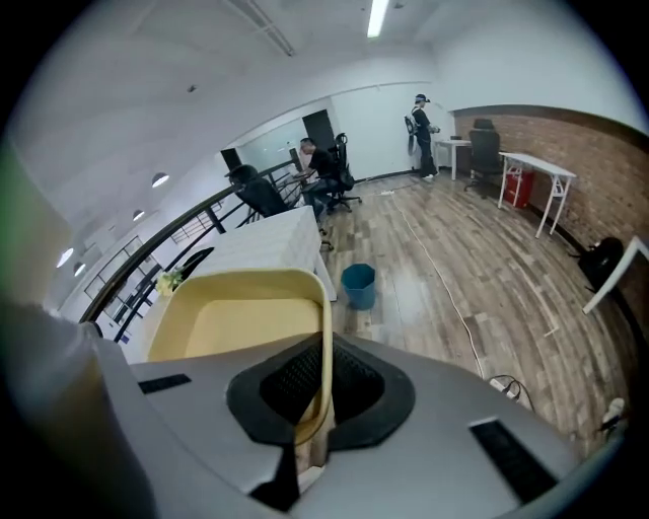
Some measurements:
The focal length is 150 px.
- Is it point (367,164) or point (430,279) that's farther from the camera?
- point (367,164)
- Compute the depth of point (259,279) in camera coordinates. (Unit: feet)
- 0.4 ft
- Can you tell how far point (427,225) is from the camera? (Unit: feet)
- 5.1 ft
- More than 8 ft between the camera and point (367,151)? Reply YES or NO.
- YES
